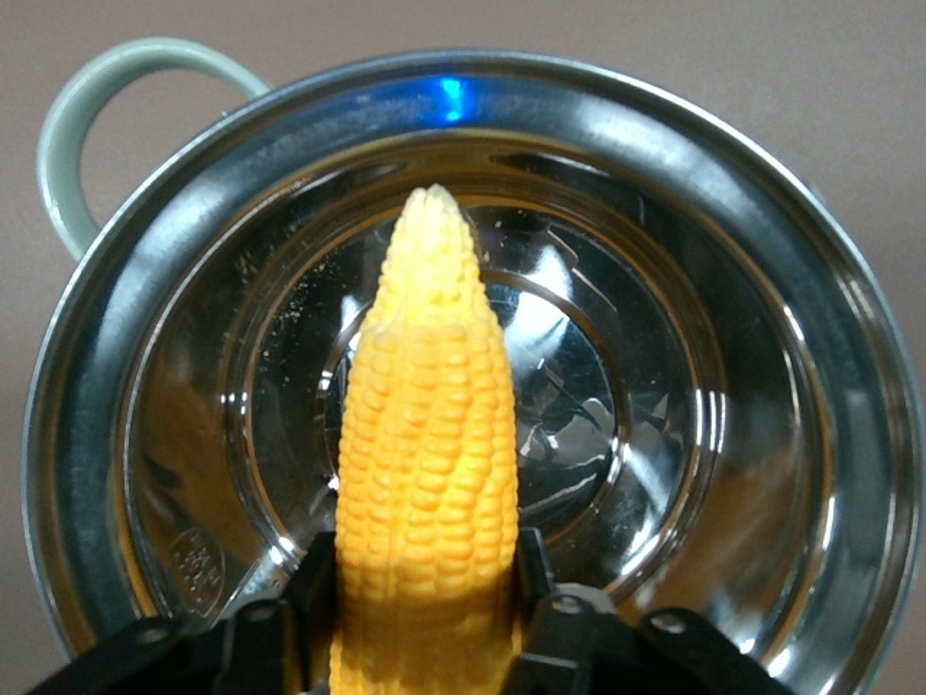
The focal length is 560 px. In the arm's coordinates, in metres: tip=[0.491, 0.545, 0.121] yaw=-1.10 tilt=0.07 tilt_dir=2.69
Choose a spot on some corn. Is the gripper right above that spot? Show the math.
Corn: at (426, 536)
Going straight down, the gripper lands at: (429, 553)
Error right in the image ≈ 0.002 m
Error up in the image ≈ 0.020 m
Image right, in the arm's axes = (cos(yaw), sin(yaw)) = (cos(-1.10), sin(-1.10)) = (0.454, -0.891)
Image up, in the arm's axes = (-sin(yaw), cos(yaw)) = (0.891, 0.454)
Move = error right · image right + error up · image up = 0.002 · (0.454, -0.891) + 0.020 · (0.891, 0.454) = (0.019, 0.007) m
New position = tip + move = (0.491, 0.545) + (0.019, 0.007) = (0.510, 0.552) m
Length of the move = √(0.019² + 0.007²) = 0.02025 m
Lined up (within 0.02 m)? 0.02025 ≥ 0.02, so no
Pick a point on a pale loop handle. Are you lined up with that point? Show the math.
Pale loop handle: at (130, 61)
Going straight down, the gripper lands at: (429, 553)
Error right in the image ≈ -0.074 m
Error up in the image ≈ 0.135 m
Image right, in the arm's axes = (cos(yaw), sin(yaw)) = (cos(-1.10), sin(-1.10)) = (0.454, -0.891)
Image up, in the arm's axes = (-sin(yaw), cos(yaw)) = (0.891, 0.454)
Move = error right · image right + error up · image up = -0.074 · (0.454, -0.891) + 0.135 · (0.891, 0.454) = (0.087, 0.127) m
New position = tip + move = (0.491, 0.545) + (0.087, 0.127) = (0.578, 0.672) m
Length of the move = √(0.087² + 0.127²) = 0.154 m
Lined up (within 0.02 m)? 0.154 ≥ 0.02, so no
